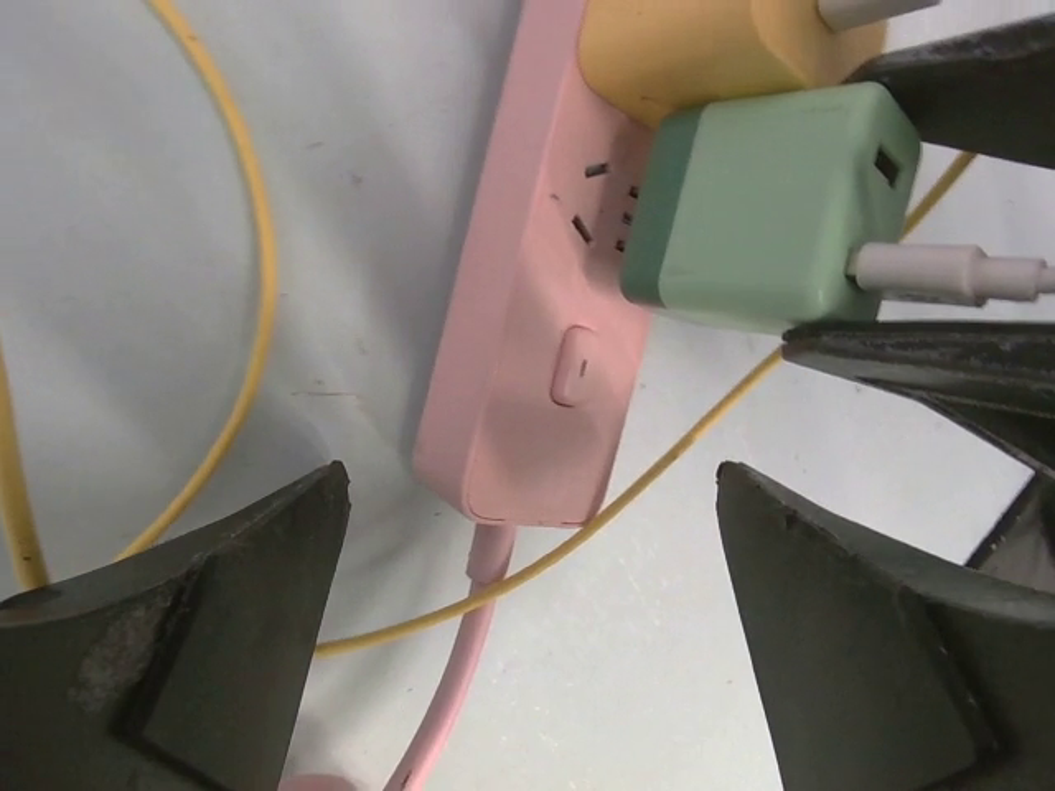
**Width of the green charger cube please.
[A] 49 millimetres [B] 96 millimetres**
[A] 49 millimetres

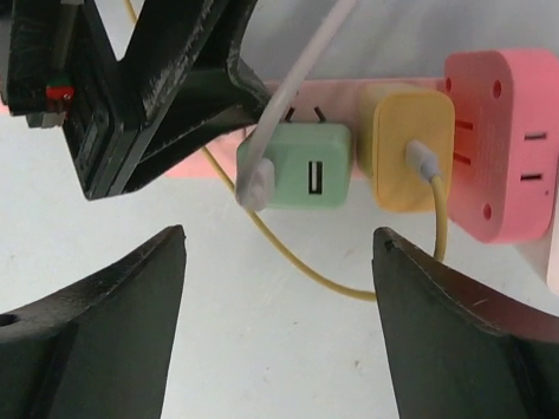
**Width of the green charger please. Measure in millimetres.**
28 millimetres

